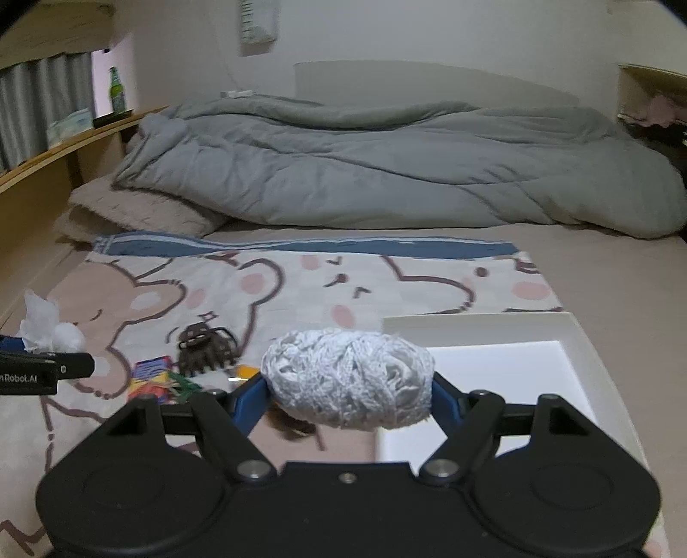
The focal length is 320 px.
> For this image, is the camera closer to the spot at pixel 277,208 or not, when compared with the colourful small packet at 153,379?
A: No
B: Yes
A
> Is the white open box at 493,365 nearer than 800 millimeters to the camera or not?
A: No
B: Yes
B
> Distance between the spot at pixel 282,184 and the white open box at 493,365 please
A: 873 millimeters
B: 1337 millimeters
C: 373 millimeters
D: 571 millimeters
D
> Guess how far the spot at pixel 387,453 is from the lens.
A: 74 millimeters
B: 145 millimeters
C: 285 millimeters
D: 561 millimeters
C
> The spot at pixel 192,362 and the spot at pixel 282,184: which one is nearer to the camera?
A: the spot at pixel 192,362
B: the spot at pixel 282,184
A
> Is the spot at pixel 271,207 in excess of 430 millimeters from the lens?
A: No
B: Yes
B
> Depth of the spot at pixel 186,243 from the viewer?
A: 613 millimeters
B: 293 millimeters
A
